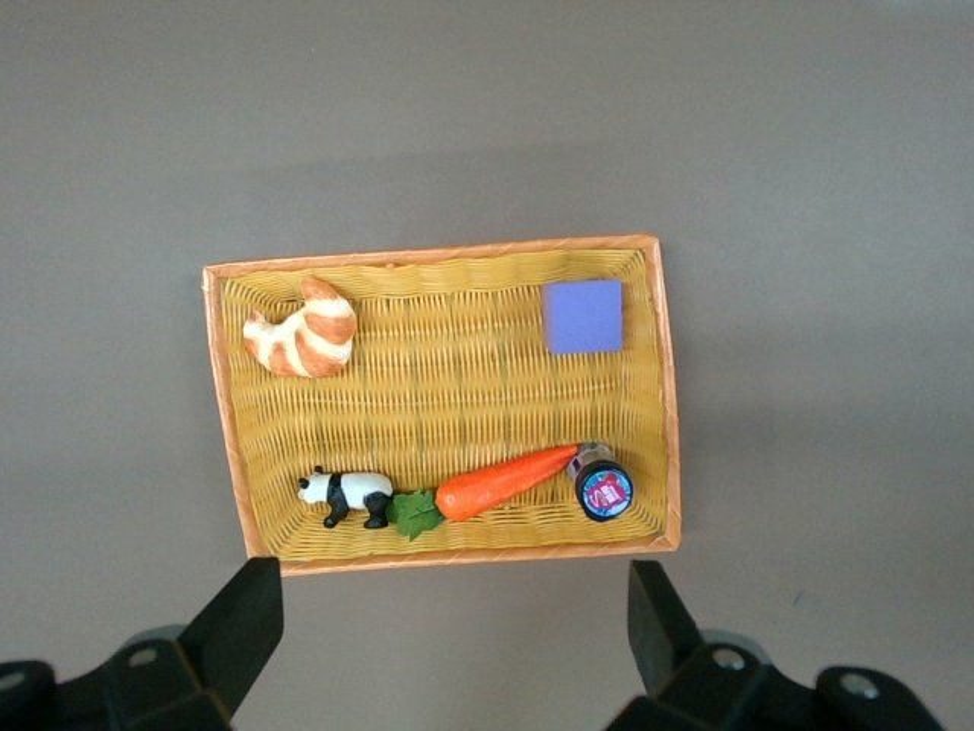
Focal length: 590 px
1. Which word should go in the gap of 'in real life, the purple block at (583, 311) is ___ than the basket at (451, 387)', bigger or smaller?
Smaller.
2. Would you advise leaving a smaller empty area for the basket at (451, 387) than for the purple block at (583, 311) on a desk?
No.
